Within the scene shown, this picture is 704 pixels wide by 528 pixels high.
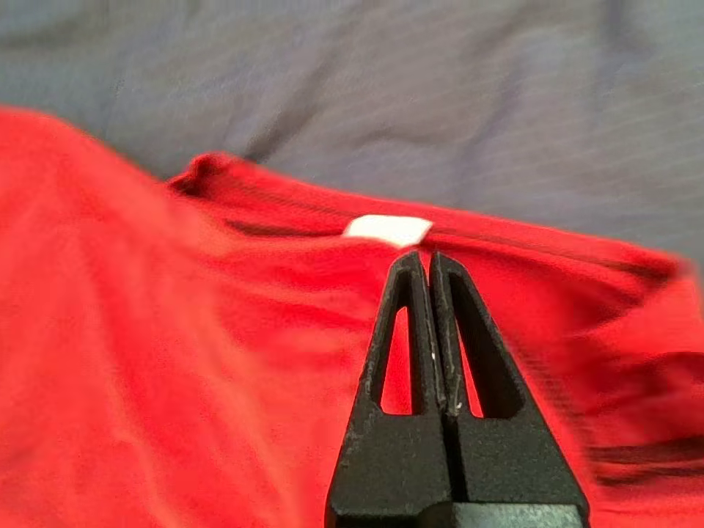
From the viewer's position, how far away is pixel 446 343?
92mm

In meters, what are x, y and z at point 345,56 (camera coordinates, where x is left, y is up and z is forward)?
(0.003, 0.088, 0.201)

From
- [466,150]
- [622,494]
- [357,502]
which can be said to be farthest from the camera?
[466,150]

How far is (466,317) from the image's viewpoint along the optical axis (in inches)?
4.05

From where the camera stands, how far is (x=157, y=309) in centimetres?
19.3

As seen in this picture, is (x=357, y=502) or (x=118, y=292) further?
(x=118, y=292)

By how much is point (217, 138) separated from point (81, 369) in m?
0.111

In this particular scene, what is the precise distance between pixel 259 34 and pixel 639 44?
0.156 meters

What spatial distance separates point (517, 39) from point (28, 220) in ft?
0.718

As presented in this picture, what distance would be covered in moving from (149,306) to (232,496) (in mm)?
80

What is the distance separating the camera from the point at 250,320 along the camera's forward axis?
18.3 cm

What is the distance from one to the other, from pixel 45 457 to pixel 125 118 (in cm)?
14.8

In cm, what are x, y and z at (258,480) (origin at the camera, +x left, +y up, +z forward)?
(3.4, -7.8, 17.3)

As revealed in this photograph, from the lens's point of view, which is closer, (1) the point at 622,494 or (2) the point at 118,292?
(1) the point at 622,494

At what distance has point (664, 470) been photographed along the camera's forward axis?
137 millimetres

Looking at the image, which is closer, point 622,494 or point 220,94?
point 622,494

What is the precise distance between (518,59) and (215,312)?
0.157 metres

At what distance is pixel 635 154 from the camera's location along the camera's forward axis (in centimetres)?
17.5

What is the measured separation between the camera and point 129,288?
0.197 metres

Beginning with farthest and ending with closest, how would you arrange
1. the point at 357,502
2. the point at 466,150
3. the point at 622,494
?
1. the point at 466,150
2. the point at 622,494
3. the point at 357,502

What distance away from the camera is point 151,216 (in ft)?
0.644

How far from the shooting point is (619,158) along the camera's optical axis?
17.6 centimetres

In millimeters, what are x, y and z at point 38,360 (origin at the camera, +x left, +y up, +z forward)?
(128, -40, 203)
